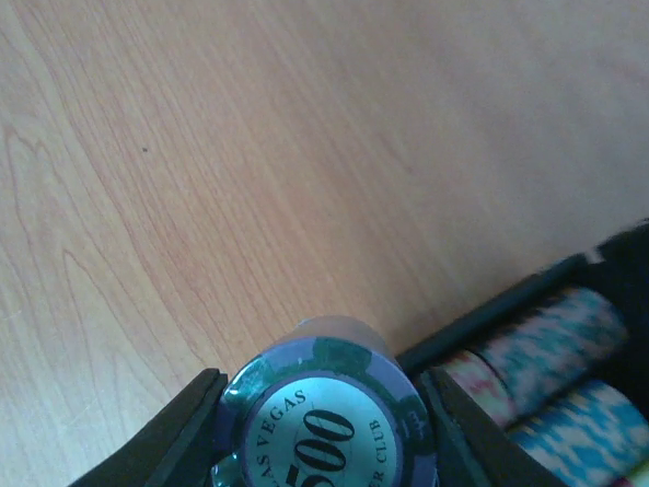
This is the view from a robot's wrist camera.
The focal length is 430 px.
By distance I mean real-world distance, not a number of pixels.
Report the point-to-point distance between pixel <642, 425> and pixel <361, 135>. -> 20.7 centimeters
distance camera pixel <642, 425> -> 19.8 centimeters
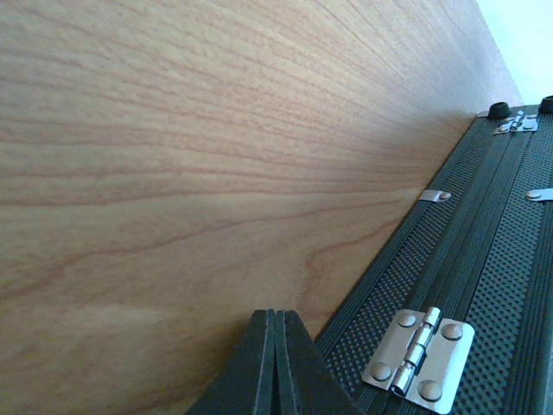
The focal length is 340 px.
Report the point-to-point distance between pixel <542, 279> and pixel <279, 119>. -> 10.8 centimeters
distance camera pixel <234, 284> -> 8.9 centimeters
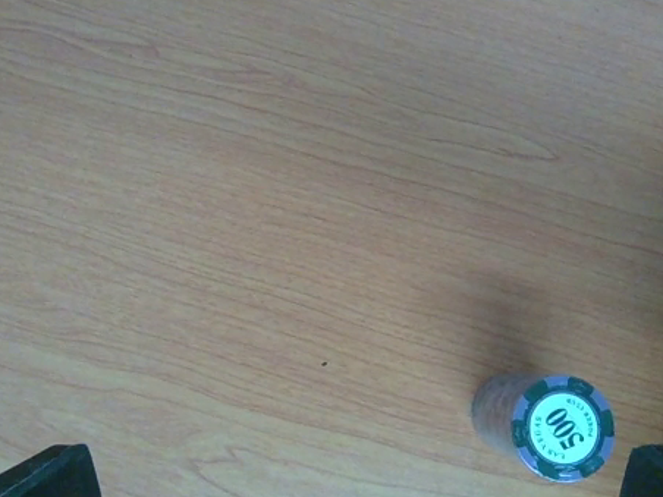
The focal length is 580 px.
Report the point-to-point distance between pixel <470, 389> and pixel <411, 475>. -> 5.1 centimeters
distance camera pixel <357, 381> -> 28.4 centimeters
